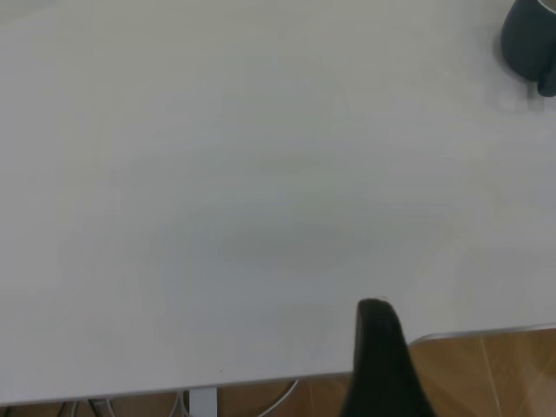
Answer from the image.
What's the z-distance of the surface at column 536, row 157 from the camera (inches)? Roughly is fine. Reply in plain English.
The distance from the camera to the surface at column 536, row 157 is 20 inches.
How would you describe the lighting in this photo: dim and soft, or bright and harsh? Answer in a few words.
Dim and soft
Determine the additional camera distance of the surface at column 499, row 402 over the surface at column 109, row 120. Measure in inches. Roughly is fine. Reply in plain English.
Behind the surface at column 109, row 120, at a greater camera distance, sits the surface at column 499, row 402, by 31 inches.
Please tell me the depth of the grey cup at column 528, row 44 as seen from the camera. Measure in inches. Roughly is fine. Reply in plain English.
Along the camera's viewing axis, the grey cup at column 528, row 44 is 21 inches out.
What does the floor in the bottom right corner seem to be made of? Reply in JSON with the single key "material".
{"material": "wood"}
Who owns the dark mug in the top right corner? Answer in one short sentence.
I can't tell from the photo who owns the mug.
how far away is the surface at column 494, row 221 from the camera in this shot
Measure in inches. Roughly is fine. Reply in plain English.
Seen from the camera, the surface at column 494, row 221 lies at a depth of 19 inches.
